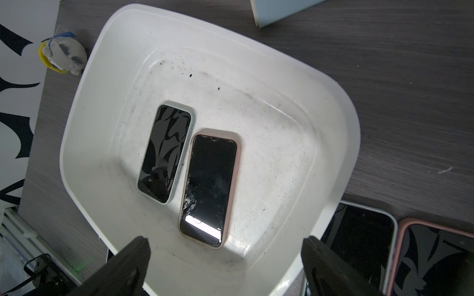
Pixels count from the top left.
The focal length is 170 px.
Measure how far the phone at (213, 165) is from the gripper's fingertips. 6.1 in
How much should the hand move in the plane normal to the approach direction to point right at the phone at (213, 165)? left 1.1 in, down 1.7 in
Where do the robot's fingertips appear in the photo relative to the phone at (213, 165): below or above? below
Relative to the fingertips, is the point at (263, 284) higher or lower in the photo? lower
